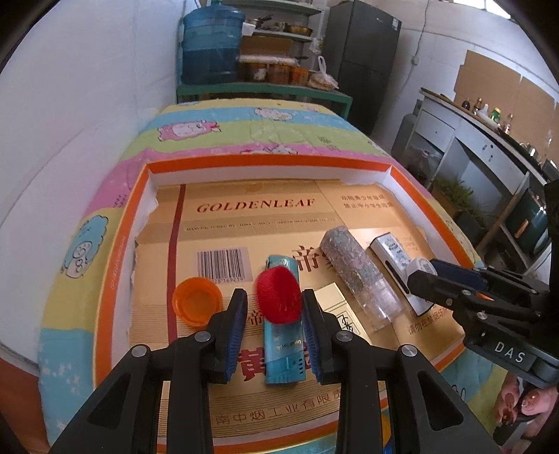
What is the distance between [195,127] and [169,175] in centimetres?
20.3

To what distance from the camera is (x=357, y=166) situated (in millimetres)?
244

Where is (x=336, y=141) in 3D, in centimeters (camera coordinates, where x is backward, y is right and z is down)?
(-36.2, 11.3, -18.1)

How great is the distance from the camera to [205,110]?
43.0 cm

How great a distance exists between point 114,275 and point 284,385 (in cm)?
12.3

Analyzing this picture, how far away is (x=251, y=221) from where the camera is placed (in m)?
0.182

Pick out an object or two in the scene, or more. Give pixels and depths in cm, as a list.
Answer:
- orange cap (197, 305): 11.7 cm
- teal lighter (284, 335): 11.1 cm
- small gold box (337, 307): 12.0 cm
- orange-rimmed tray (265, 162): 21.7 cm
- red bottle cap (278, 295): 11.5 cm

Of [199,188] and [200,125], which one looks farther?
[200,125]

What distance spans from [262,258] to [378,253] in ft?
0.326

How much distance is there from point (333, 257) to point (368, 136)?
7.822 ft

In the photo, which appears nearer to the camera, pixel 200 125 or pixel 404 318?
pixel 404 318

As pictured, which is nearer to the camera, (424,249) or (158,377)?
(158,377)

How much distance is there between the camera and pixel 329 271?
0.157 m

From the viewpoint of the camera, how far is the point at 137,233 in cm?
15.0

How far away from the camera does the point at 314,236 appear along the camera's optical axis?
0.178 metres

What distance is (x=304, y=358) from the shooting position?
10.7 centimetres

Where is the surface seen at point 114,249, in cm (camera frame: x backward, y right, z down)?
(-11.3, -10.6, 0.7)

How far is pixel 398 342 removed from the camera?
12.6 centimetres
